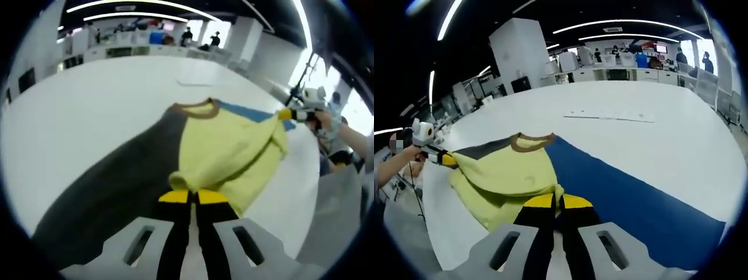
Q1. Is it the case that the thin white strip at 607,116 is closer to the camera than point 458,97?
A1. yes

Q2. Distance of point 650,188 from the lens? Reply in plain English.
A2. I'd say 14.0 centimetres.

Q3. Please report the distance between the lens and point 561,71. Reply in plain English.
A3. About 225.4 centimetres.

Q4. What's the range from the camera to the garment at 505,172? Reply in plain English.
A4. I'd estimate 25.0 centimetres.

